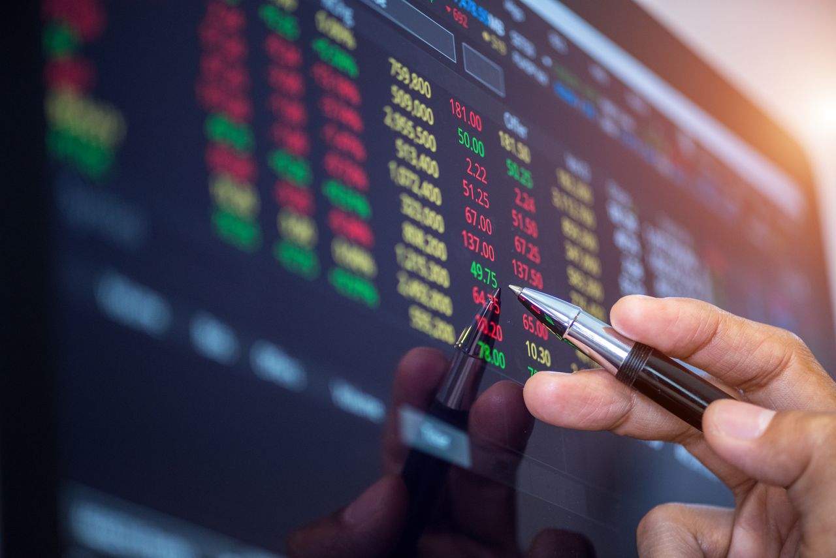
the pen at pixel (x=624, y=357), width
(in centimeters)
1.0 cm

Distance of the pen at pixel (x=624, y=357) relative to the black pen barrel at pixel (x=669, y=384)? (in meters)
0.013 m

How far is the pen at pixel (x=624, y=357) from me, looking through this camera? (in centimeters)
31.6 cm

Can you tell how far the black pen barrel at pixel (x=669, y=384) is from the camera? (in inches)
12.4 in

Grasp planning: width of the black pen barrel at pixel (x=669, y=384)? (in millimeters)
12 mm

